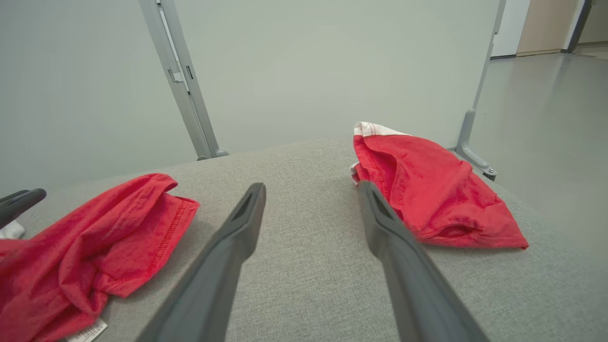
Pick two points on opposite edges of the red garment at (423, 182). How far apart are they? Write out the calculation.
True span ≈ 18.7 cm
Opposite edges: (358, 122), (493, 247)
Span in pixels = √((493 - 358)² + (247 - 122)²) = 184 px
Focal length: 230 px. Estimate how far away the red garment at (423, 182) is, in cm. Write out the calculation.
Depth = focal length · true span / span in pixels = 230 · 18.7 / 184 = 23.4 cm
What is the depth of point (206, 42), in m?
0.61
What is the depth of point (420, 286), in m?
0.06
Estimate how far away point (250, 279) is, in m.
0.22
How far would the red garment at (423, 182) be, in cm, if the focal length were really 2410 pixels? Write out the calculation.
Depth = focal length · true span / span in pixels = 2410 · 18.7 / 184 = 244.9 cm
